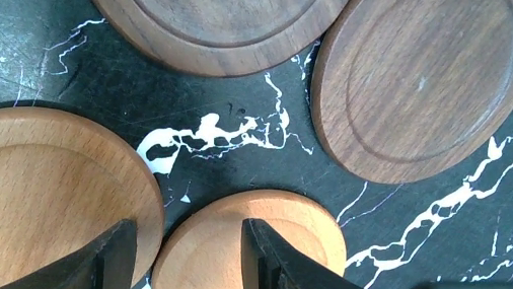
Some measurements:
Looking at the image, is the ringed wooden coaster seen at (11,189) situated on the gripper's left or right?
Left
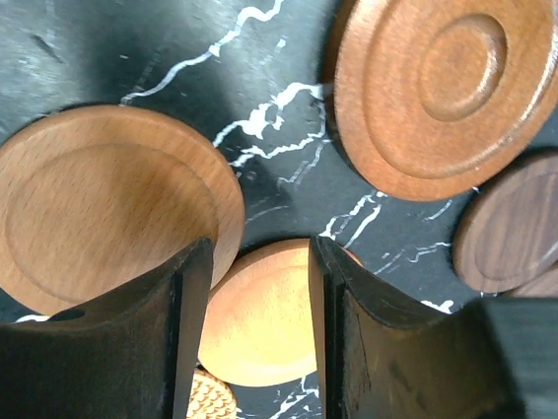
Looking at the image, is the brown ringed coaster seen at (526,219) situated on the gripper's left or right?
Right
